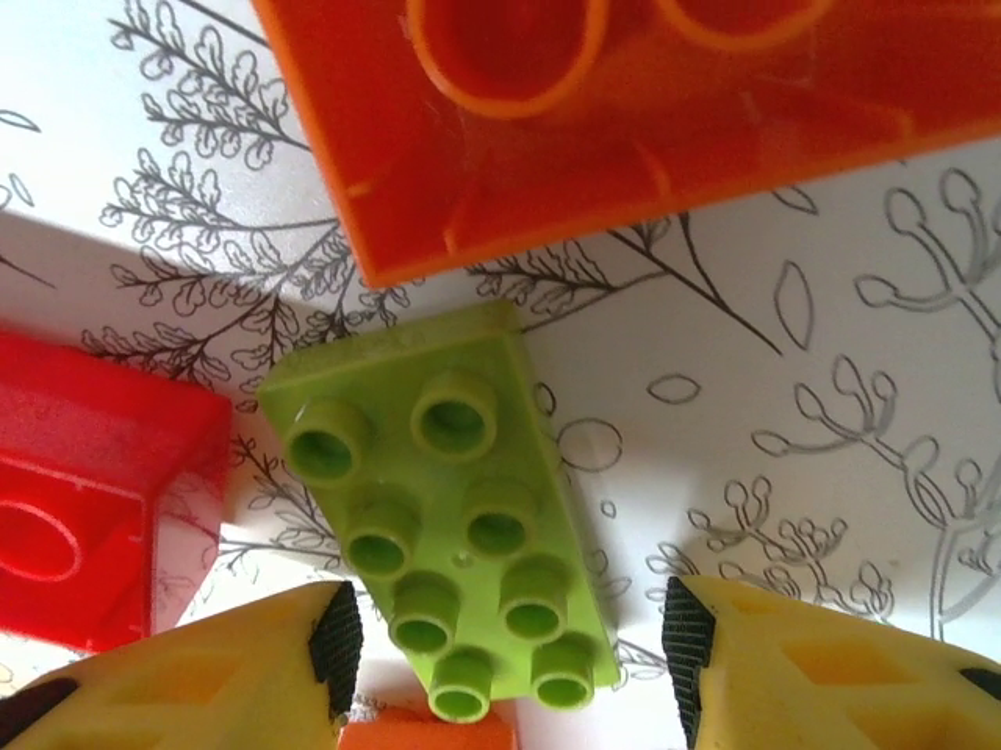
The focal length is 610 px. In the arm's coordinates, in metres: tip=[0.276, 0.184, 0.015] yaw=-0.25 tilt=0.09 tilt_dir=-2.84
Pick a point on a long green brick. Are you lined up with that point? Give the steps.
Long green brick: pixel (446, 500)
Going straight down, the gripper lands at: (512, 606)
Gap right in the image ≈ -0.007 m
Gap up in the image ≈ 0.025 m
Image right, in the arm's axes = (cos(yaw), sin(yaw)) = (cos(-0.25), sin(-0.25)) = (0.969, -0.247)
Image up, in the arm's axes = (-sin(yaw), cos(yaw)) = (0.247, 0.969)
Move = gap right * image right + gap up * image up = -0.007 * (0.969, -0.247) + 0.025 * (0.247, 0.969) = (-0.001, 0.026) m
Target = tip + move = (0.276, 0.184) + (-0.001, 0.026) = (0.275, 0.210) m
Length of the move = sqrt((-0.001)^2 + 0.026^2) = 0.026 m
Lined up (within 0.02 m)? 0.026 >= 0.02, so no
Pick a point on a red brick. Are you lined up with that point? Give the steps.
Red brick: pixel (78, 500)
Going straight down, the gripper lands at: (512, 606)
Gap right in the image ≈ -0.048 m
Gap up in the image ≈ 0.031 m
Image right, in the arm's axes = (cos(yaw), sin(yaw)) = (cos(-0.25), sin(-0.25)) = (0.969, -0.247)
Image up, in the arm's axes = (-sin(yaw), cos(yaw)) = (0.247, 0.969)
Move = gap right * image right + gap up * image up = -0.048 * (0.969, -0.247) + 0.031 * (0.247, 0.969) = (-0.039, 0.042) m
Target = tip + move = (0.276, 0.184) + (-0.039, 0.042) = (0.237, 0.226) m
Length of the move = sqrt((-0.039)^2 + 0.042^2) = 0.057 m
Lined up (within 0.02 m)? 0.057 >= 0.02, so no
